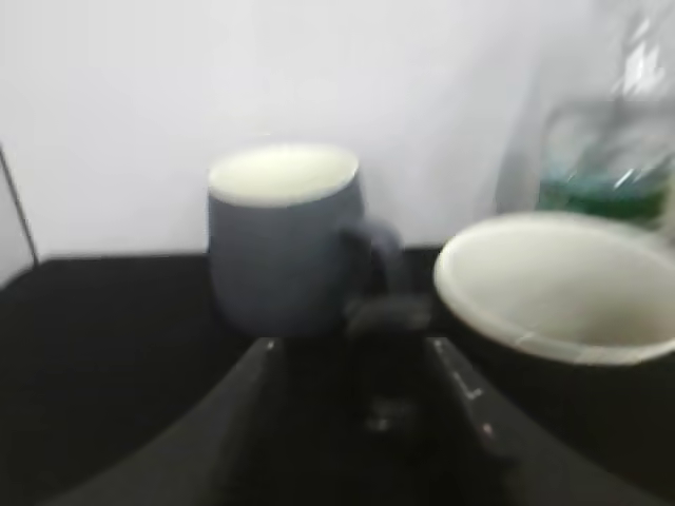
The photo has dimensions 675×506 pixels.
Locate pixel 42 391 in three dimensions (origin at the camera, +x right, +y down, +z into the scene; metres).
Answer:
(-0.140, 0.074, 0.248)

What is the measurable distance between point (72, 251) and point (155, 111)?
127mm

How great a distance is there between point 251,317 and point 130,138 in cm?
15.6

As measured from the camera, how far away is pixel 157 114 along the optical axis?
32.8cm

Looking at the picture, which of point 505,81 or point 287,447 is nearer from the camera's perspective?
point 287,447

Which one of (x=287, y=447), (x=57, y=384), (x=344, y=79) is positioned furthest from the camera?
(x=344, y=79)

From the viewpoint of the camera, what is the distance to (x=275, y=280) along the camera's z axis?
0.251 m

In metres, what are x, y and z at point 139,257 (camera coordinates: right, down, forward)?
(-0.137, 0.015, 0.361)

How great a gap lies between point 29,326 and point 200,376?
0.387 ft

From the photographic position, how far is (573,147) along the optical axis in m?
0.234

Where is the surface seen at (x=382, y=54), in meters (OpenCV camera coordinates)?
(0.026, -0.105, 0.300)

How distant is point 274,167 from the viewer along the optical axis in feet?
0.984

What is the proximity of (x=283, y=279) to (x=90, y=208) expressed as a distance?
7.37 inches

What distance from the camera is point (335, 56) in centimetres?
30.2

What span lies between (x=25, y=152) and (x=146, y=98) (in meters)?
0.096

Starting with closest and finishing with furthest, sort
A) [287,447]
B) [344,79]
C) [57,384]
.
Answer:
1. [287,447]
2. [57,384]
3. [344,79]

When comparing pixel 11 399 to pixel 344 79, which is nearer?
pixel 11 399

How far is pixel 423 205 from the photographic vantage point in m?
0.343

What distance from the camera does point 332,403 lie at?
227 millimetres

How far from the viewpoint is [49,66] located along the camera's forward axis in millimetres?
320

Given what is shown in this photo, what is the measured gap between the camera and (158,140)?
336mm

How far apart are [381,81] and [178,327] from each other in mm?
182

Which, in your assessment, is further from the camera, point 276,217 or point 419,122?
point 419,122
